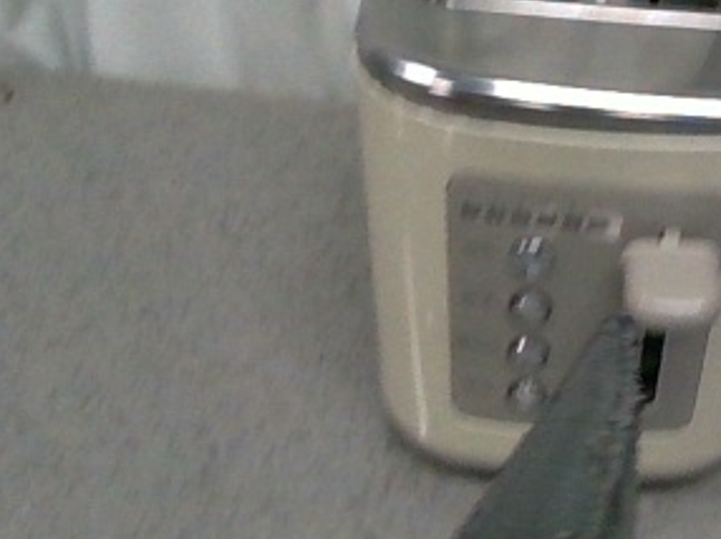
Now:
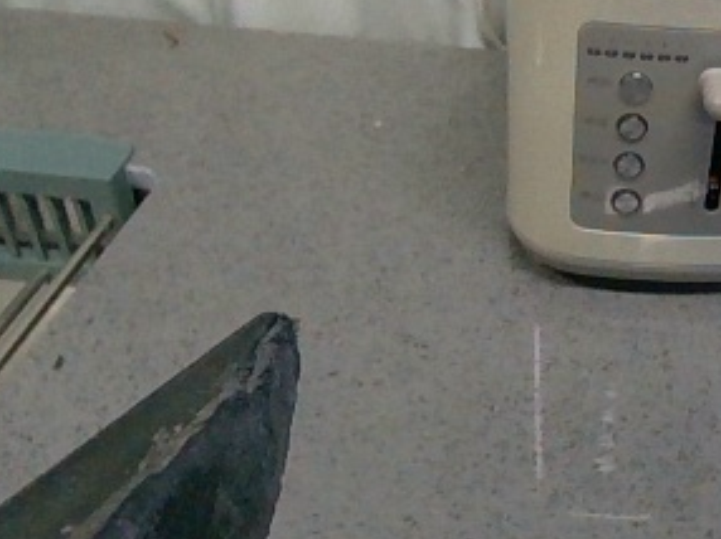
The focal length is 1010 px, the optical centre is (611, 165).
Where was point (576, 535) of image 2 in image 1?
out of view
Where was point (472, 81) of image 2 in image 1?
hidden
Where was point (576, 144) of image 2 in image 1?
[453, 325]
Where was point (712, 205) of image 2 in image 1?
[645, 396]
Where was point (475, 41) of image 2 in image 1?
hidden
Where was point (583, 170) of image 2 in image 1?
[466, 354]
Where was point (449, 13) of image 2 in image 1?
[352, 64]
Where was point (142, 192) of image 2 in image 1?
out of view
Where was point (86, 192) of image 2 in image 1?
out of view
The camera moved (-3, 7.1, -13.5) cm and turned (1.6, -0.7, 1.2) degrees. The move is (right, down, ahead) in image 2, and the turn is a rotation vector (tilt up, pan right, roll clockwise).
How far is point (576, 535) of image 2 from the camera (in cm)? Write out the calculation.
Match in image 1: out of view, so can't triangulate
Depth ≈ 39.2 cm
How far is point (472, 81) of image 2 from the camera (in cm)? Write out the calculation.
Match in image 1: hidden, so can't triangulate
Depth ≈ 69.9 cm
